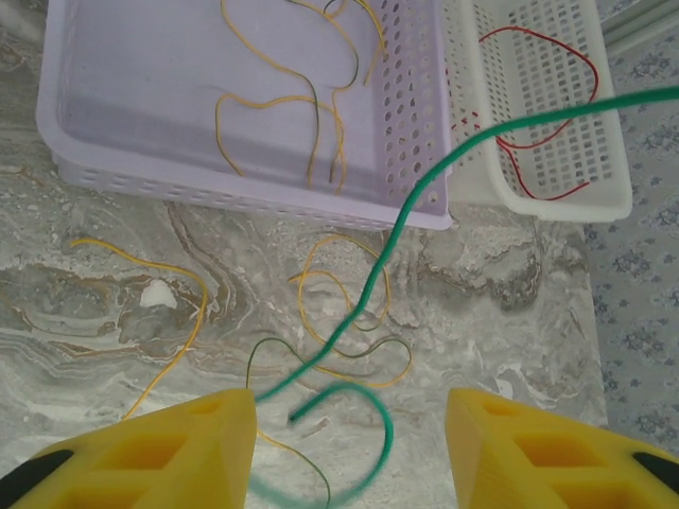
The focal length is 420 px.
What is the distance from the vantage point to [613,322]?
63.0 centimetres

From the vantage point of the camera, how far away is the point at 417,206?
33.0 centimetres

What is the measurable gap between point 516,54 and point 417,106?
29.2 centimetres

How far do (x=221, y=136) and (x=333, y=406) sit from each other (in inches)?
8.59

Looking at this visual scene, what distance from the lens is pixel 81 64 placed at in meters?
0.250

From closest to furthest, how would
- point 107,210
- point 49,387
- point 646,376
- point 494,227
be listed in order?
point 49,387 < point 107,210 < point 494,227 < point 646,376

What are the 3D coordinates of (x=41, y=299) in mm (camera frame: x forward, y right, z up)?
(224, -165, -24)

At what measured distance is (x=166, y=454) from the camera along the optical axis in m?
0.073

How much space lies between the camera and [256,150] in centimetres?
31.2

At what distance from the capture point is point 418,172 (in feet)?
1.100

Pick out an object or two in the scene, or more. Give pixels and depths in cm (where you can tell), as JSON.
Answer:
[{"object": "table", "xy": [510, 318], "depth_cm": 46.9}, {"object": "white basket", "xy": [609, 180], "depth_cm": 46.8}, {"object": "red cable", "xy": [545, 140]}, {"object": "dark strand", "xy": [257, 345]}]

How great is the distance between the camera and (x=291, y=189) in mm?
232

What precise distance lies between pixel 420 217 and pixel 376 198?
9.0cm

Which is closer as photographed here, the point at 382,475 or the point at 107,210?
the point at 107,210

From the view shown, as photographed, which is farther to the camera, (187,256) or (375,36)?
(375,36)

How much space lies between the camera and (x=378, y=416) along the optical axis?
0.342 meters

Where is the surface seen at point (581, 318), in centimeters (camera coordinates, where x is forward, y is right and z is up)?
(56.6, 32.5, -8.7)

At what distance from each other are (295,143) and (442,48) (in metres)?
0.143
